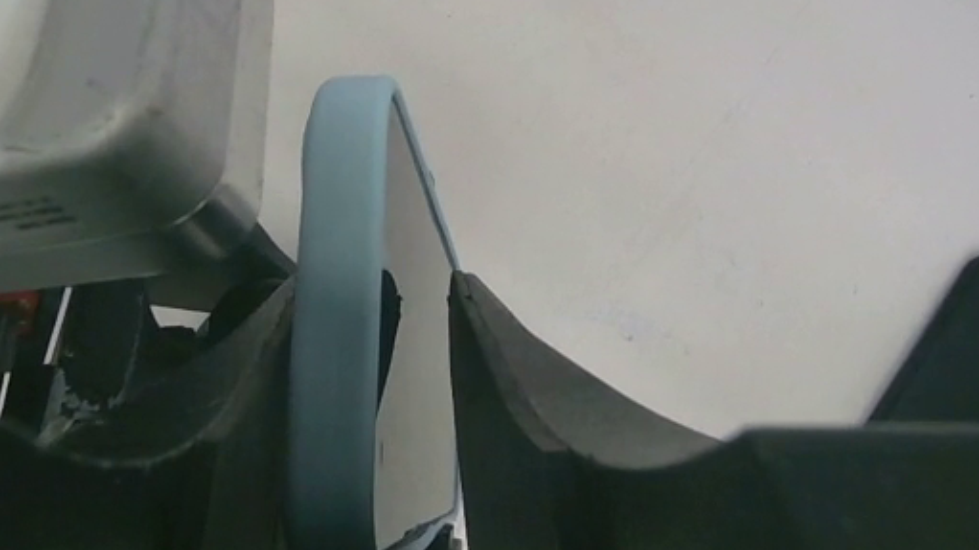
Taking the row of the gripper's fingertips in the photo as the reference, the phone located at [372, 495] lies below it.
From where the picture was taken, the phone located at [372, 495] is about 0.097 meters away.
